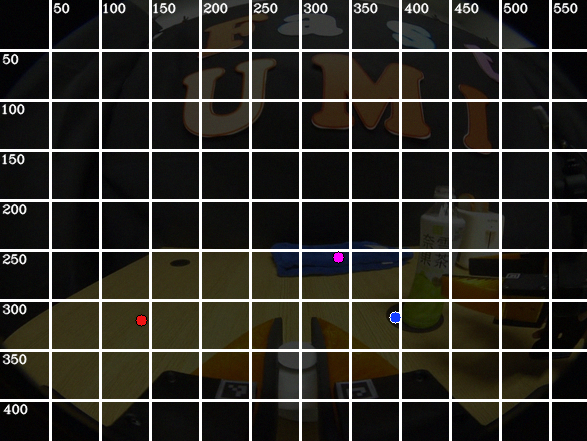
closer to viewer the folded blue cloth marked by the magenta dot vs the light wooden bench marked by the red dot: the light wooden bench
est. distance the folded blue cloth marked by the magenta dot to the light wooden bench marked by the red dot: 0.468 m
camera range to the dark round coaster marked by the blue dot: 0.303 m
